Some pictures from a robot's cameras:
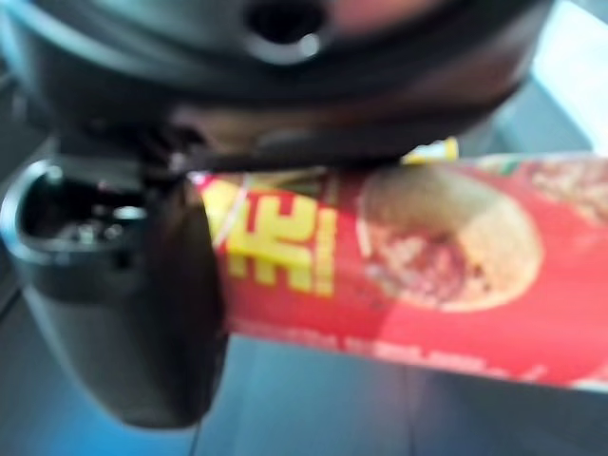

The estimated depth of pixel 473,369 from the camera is 76 mm.
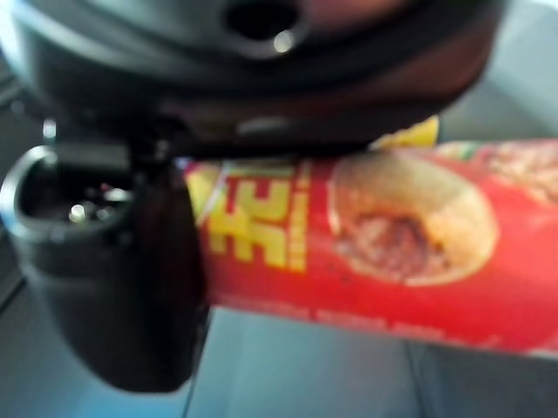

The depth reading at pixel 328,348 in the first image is 80 mm.
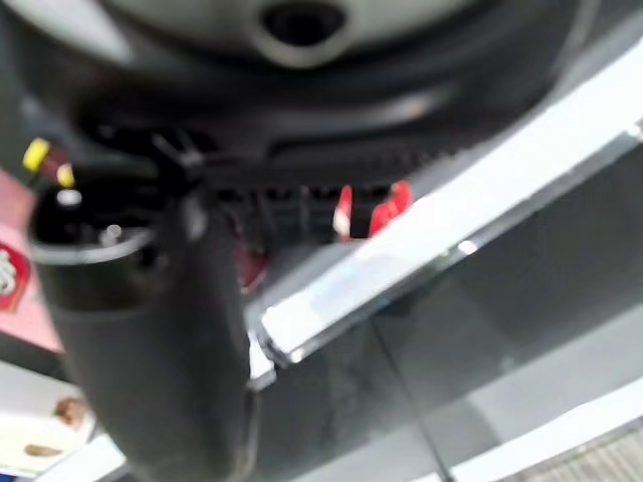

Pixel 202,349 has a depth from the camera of 64 mm.
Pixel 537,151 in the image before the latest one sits 73 mm from the camera.
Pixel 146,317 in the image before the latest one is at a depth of 64 mm.
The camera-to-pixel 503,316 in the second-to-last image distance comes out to 68 mm.
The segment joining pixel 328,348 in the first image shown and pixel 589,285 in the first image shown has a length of 64 mm.
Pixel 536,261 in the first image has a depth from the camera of 69 mm.
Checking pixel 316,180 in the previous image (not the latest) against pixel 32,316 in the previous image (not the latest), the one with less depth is pixel 316,180 in the previous image (not the latest).
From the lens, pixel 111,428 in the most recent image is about 66 mm away.
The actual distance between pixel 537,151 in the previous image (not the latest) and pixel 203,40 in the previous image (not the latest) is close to 91 mm.
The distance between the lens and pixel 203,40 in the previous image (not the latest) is 44 mm.
